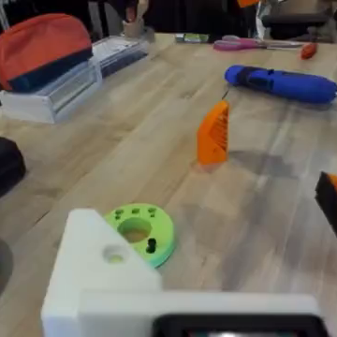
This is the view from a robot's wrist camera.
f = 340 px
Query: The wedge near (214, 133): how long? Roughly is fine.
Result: Roughly 8 centimetres.
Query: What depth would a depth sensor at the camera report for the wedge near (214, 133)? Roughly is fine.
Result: Roughly 46 centimetres.
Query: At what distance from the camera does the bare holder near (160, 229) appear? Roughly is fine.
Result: Roughly 37 centimetres.
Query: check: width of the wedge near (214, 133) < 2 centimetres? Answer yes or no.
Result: No.
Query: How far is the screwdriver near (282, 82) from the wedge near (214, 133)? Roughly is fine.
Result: Roughly 23 centimetres.
